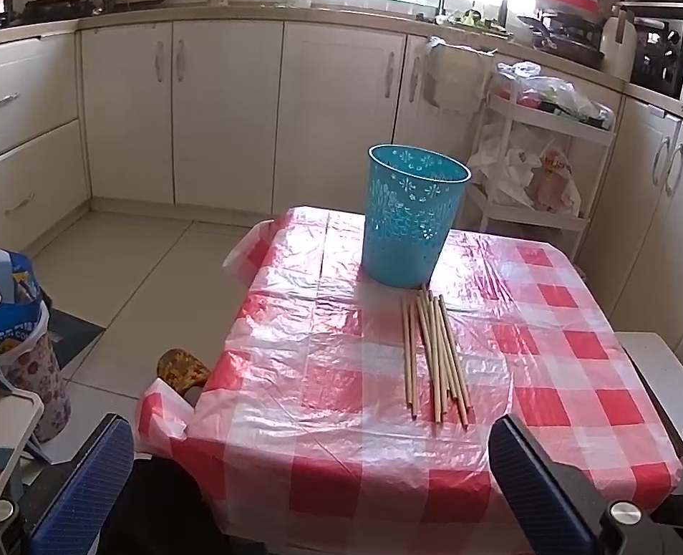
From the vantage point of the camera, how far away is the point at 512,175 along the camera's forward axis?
1116 mm

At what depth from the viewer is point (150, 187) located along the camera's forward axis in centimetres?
147.8

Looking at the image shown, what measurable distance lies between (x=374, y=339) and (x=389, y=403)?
95 millimetres

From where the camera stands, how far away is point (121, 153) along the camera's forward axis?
1408 millimetres

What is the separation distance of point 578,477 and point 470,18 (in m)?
1.48

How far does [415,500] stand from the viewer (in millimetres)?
324

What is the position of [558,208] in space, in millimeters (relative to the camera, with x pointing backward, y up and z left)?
(-1207, 212, -655)

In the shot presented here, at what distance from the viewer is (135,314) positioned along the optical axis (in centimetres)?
109.1

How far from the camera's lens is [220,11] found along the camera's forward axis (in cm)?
114.4

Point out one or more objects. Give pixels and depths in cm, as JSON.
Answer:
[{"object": "table", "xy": [583, 394], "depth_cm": 43.6}, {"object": "blue perforated bin", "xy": [409, 215], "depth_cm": 51.6}]

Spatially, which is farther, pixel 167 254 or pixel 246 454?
pixel 167 254

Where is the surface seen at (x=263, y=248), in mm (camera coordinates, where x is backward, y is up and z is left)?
(-784, 53, 140)

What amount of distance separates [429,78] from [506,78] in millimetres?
232

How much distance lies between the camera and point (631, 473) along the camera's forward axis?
1.102ft

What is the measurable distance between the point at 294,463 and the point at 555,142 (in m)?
1.28

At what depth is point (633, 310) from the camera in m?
1.07

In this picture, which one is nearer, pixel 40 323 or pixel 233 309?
pixel 40 323

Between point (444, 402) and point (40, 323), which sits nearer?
point (444, 402)
